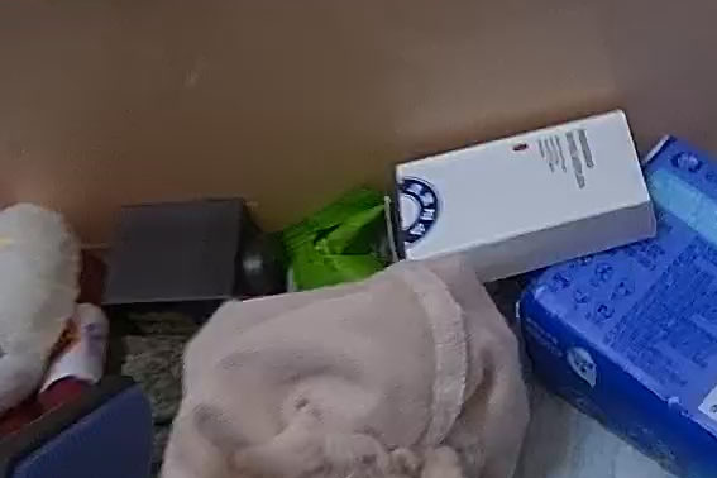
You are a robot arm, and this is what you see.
**Question:** Would panning the wrist camera slightly right bring the white box at (530,196) nearer the image centre?
(A) no
(B) yes
**Answer:** B

**Question:** For the dark box at (181,248) to come late in a sideways sweep across the picture, which side should the sweep start on, right or left?
(A) right
(B) left
**Answer:** A

